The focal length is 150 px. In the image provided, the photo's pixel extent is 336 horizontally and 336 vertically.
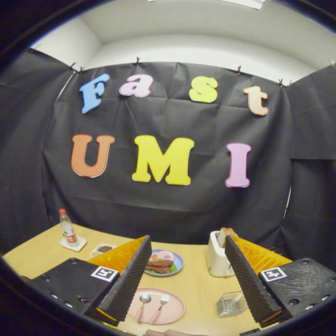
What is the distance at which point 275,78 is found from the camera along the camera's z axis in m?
0.843

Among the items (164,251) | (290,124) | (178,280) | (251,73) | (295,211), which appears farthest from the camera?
(251,73)

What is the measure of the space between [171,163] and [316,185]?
888mm

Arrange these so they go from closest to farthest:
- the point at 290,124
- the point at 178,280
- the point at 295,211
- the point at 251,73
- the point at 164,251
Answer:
the point at 178,280
the point at 164,251
the point at 295,211
the point at 290,124
the point at 251,73

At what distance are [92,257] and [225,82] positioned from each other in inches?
56.46

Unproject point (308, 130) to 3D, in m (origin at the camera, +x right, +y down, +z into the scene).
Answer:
(0.897, -0.300, 0.622)

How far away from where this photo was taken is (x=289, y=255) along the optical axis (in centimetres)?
56.4

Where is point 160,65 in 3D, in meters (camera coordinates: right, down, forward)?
(-0.105, -0.892, 0.885)

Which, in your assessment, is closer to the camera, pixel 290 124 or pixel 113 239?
pixel 113 239

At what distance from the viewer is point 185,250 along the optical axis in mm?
662

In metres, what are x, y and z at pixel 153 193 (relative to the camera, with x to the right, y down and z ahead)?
(-0.087, 0.169, 0.851)

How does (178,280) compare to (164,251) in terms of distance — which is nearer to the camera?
(178,280)

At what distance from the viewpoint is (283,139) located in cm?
79.8

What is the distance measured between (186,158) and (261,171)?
0.488 m

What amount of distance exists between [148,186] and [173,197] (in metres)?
0.161

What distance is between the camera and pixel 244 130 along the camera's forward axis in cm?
84.9

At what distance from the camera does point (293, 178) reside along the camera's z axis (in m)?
0.746

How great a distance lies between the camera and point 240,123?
85.3cm

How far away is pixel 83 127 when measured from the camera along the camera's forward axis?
87.3 cm

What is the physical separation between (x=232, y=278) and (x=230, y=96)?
3.931ft

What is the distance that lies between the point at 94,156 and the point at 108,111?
0.345 meters

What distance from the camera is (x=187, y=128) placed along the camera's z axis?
86.5 cm

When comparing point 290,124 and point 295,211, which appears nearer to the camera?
point 295,211
